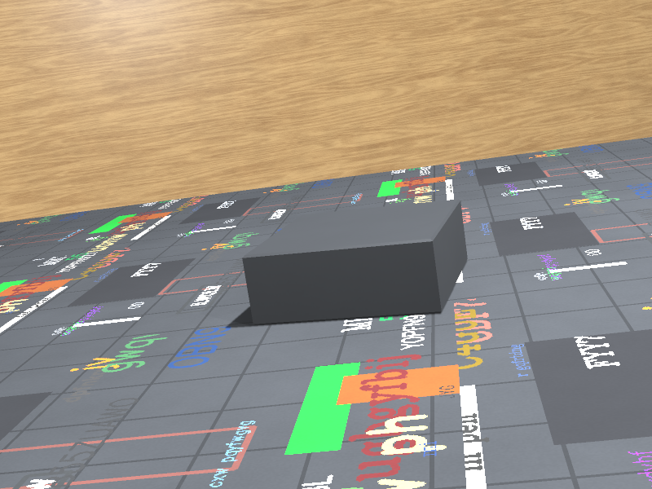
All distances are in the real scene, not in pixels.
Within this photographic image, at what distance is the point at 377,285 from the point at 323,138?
2.32m

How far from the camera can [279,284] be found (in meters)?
0.33

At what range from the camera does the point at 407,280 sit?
320mm

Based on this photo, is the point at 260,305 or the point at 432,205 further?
the point at 432,205

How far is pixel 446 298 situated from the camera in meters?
0.33

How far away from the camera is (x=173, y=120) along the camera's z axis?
252.3 cm

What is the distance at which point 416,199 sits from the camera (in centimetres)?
55.3

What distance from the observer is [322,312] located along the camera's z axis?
0.33m

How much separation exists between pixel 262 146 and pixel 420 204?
87.91 inches

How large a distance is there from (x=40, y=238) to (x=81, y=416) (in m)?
0.37

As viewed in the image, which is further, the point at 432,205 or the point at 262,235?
the point at 262,235

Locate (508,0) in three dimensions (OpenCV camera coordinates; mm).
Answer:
(508, -681, 2690)

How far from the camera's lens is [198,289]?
408 millimetres

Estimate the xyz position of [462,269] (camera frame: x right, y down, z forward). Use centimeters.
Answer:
(5.3, 1.0, 37.5)

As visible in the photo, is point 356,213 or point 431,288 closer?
point 431,288

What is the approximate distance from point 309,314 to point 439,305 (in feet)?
0.15

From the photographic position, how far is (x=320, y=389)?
0.27 m
